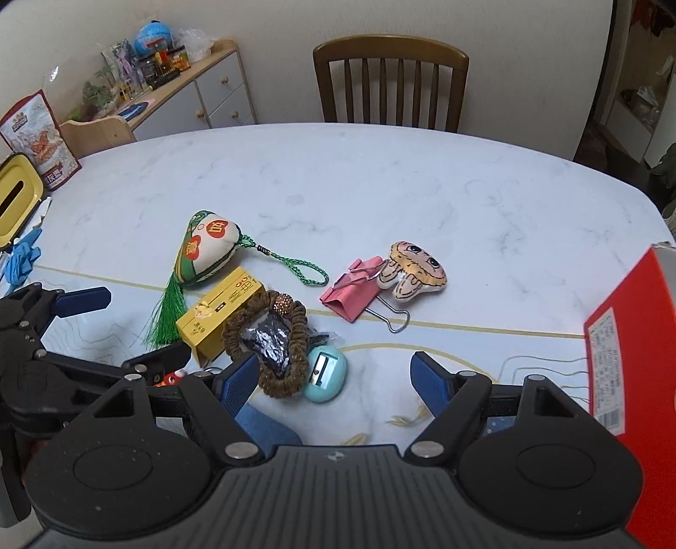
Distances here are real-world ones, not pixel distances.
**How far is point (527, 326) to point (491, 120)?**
Roughly 1008 mm

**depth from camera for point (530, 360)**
Roughly 208 mm

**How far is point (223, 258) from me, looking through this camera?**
Roughly 264 mm

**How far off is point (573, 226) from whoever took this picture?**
Roughly 280 mm

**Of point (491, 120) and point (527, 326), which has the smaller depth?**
Point (527, 326)

